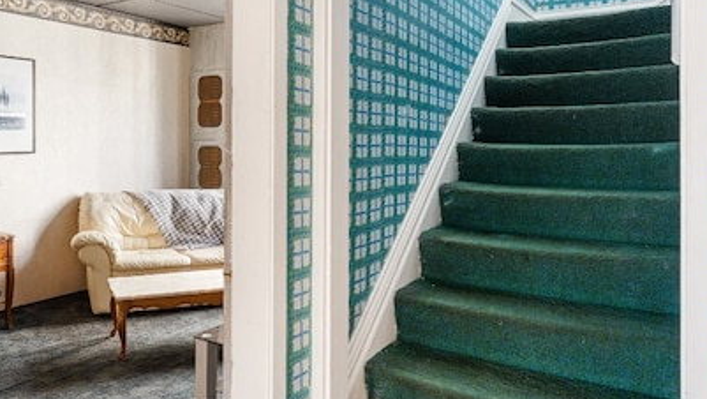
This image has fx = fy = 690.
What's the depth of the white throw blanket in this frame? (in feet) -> 16.3 feet
